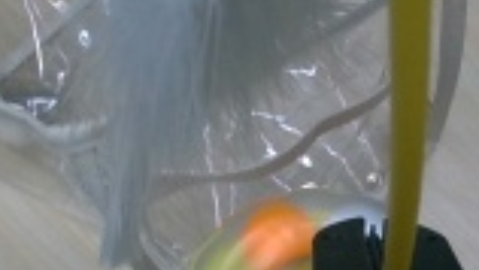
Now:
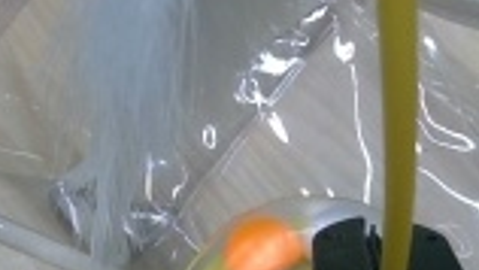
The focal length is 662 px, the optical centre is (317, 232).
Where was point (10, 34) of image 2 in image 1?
out of view
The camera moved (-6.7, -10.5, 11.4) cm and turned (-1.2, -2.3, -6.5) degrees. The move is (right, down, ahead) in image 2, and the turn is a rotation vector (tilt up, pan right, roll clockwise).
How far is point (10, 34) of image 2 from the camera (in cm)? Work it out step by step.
In image 1: out of view, so can't triangulate
Estimated depth ≈ 33.3 cm
